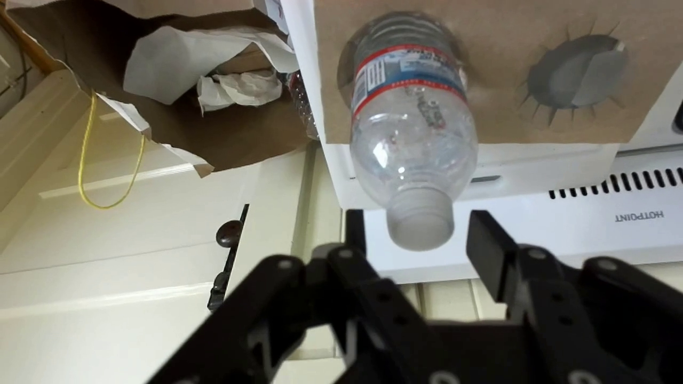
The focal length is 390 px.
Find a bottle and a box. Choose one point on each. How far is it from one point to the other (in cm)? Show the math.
Bottle: pixel (417, 133), depth ≈ 16.9 cm
Box: pixel (500, 101), depth ≈ 25.5 cm
Difference in the image plane ≈ 7.8 cm
Depth difference = 25.5 - 16.9 = 8.6 cm
Straight-line distance = √(difference in the image plane² + depth difference²) = √(7.8² + 8.6²) = 11.6 cm
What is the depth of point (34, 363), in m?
0.703
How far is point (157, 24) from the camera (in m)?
0.497
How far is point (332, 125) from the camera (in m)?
0.275
